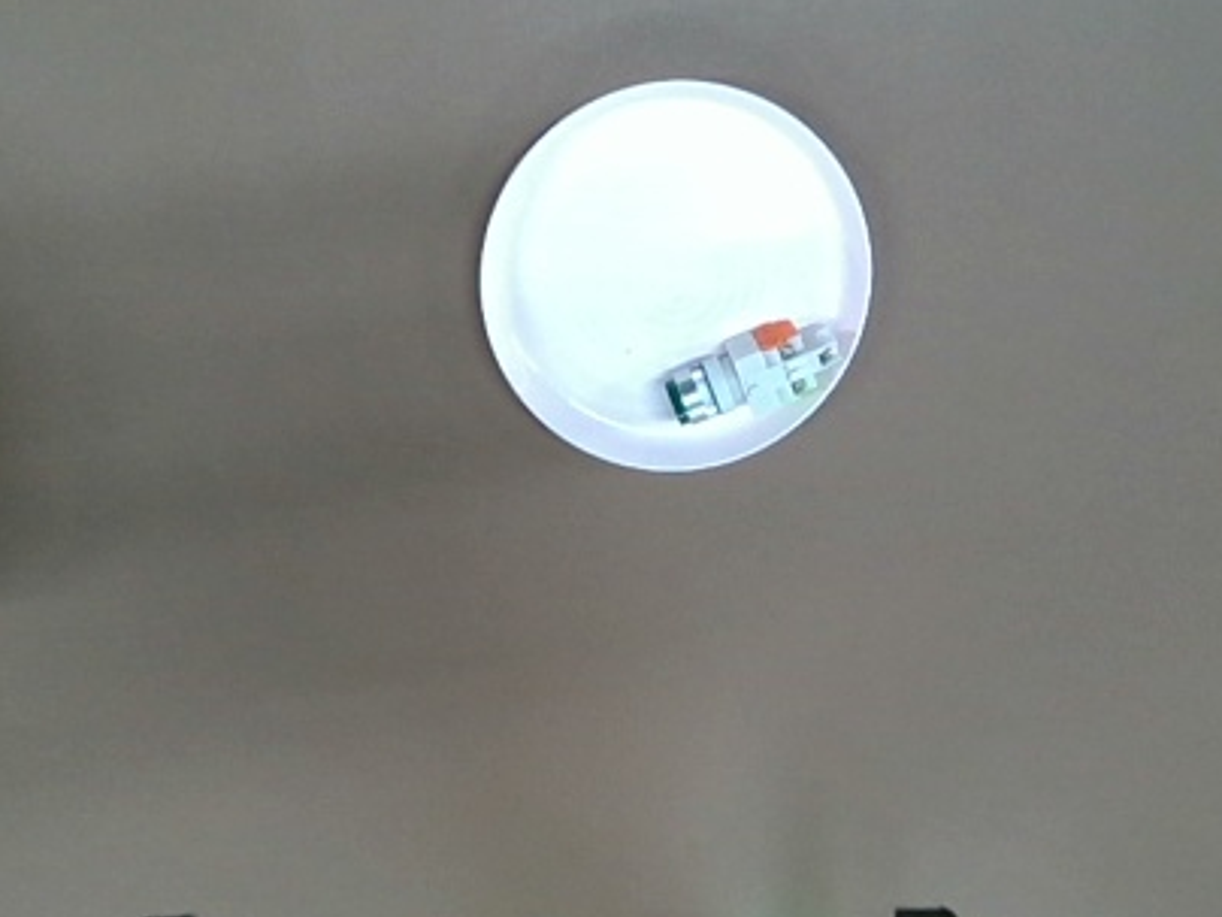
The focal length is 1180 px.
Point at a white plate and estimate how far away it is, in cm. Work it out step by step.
Pixel: (676, 216)
Edges: (482, 276), (869, 276)
Apparent span = 869 − 482 = 387 px
Real span ≈ 18.5 cm
Depth = focal length × real span ÷ apparent span = 1180 × 18.5 ÷ 387 = 56.4 cm
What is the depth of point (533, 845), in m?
0.696
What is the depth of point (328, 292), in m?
0.561
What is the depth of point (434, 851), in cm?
69.3
